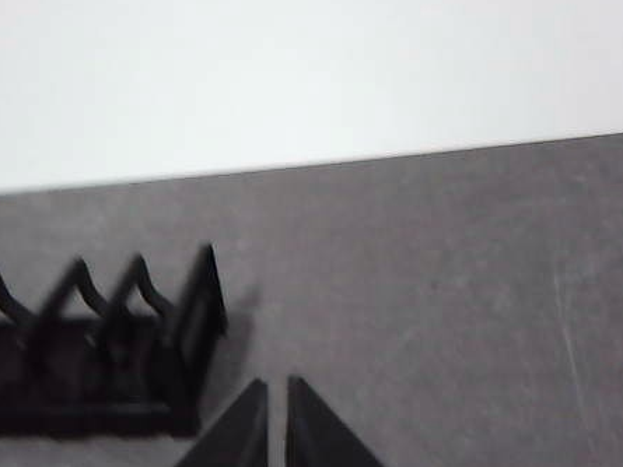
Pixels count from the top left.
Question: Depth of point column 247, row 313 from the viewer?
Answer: 50.8 centimeters

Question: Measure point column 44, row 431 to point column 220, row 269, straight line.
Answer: 22.0 centimeters

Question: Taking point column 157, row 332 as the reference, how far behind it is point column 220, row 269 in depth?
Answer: 12.0 centimeters

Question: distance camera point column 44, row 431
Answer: 39.9 centimeters

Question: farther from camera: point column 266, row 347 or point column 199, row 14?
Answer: point column 199, row 14

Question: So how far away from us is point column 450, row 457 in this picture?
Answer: 36.5 centimeters

